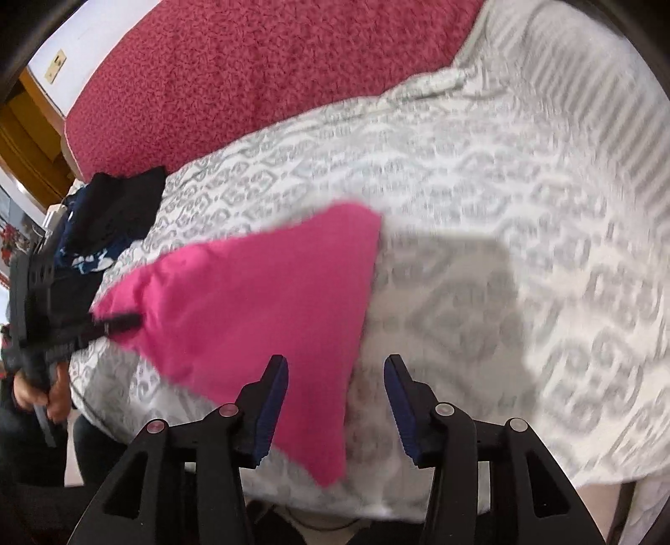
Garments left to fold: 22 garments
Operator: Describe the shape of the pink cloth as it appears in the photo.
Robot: It is roughly triangular, with its corners pulled out to points.
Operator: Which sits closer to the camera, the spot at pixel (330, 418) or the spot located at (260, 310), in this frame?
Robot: spot at pixel (330, 418)
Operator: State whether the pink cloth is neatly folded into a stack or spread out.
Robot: spread out
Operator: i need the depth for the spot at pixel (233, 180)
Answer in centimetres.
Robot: 38.9
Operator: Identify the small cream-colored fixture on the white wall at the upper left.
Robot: a wall outlet or switch plate
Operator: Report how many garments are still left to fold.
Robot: There are 22 garments left to fold.
